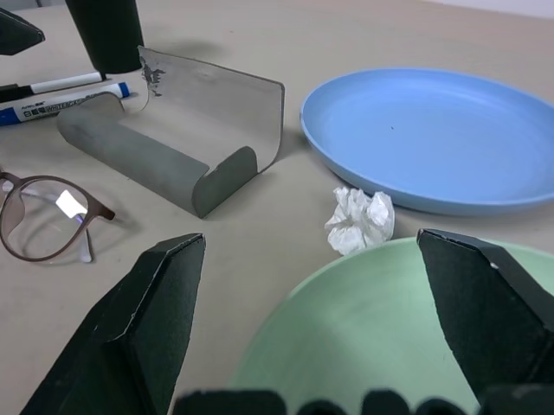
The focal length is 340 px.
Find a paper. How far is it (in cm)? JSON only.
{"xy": [360, 225], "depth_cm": 16.5}
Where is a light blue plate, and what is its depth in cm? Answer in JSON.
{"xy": [453, 143], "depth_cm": 25.4}
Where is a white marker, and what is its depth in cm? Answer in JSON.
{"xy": [48, 107], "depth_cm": 29.5}
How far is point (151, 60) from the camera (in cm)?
27.4
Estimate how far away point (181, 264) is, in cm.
8.3
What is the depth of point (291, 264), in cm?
17.9
